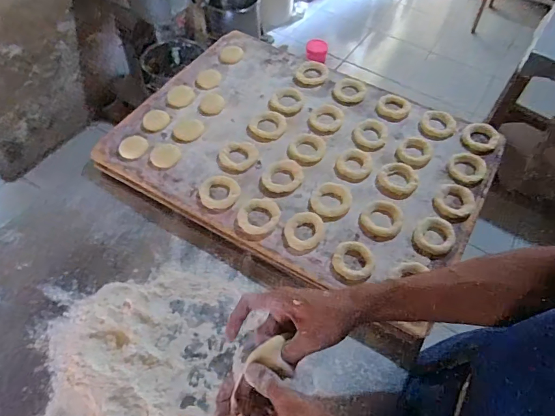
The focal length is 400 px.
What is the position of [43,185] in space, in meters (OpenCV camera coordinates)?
(-1.070, -0.102, 1.912)

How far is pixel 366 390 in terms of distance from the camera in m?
0.518

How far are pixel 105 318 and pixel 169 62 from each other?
1528 millimetres

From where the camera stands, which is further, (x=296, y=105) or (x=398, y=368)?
(x=296, y=105)

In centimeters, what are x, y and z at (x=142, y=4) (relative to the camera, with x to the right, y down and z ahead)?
(-51.3, -78.0, 157.5)

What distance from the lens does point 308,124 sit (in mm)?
730

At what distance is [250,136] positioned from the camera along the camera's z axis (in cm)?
70.7

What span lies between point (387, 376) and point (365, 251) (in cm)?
16.8

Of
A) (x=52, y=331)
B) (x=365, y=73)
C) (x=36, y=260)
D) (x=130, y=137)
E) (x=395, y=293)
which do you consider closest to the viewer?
(x=395, y=293)

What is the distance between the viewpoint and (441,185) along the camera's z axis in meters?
0.645

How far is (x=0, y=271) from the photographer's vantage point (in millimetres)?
609

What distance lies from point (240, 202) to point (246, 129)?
0.144 meters

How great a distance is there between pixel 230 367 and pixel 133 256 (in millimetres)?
227

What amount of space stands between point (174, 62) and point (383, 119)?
4.520 feet

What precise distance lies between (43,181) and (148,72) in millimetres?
692

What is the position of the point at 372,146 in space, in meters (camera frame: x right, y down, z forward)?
(0.169, -0.108, 0.704)

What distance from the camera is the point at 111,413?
49.1cm

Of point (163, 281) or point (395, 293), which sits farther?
point (163, 281)

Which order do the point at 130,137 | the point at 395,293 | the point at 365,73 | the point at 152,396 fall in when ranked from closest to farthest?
1. the point at 395,293
2. the point at 152,396
3. the point at 130,137
4. the point at 365,73

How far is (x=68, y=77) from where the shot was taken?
175.5 cm

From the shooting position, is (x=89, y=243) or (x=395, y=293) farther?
(x=89, y=243)

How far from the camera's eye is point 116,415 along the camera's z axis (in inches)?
19.32

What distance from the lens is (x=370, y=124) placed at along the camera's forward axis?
724mm
